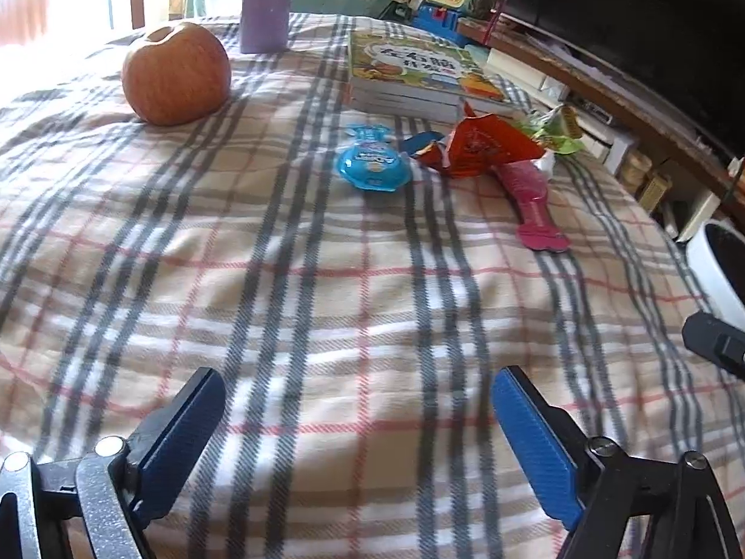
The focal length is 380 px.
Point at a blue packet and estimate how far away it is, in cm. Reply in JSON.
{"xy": [371, 164], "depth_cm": 21.1}
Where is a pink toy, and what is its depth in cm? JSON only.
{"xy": [523, 180], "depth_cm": 24.0}
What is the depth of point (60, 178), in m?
0.192
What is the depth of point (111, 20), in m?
2.201
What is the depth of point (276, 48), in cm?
40.0
